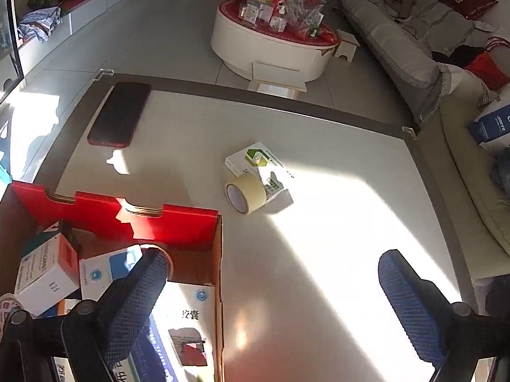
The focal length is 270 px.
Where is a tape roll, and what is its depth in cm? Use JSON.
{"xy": [245, 192], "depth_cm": 31.3}
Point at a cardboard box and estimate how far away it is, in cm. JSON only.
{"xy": [189, 232], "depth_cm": 25.2}
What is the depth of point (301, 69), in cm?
136.6
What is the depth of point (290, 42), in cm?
121.3
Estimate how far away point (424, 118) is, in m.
1.326
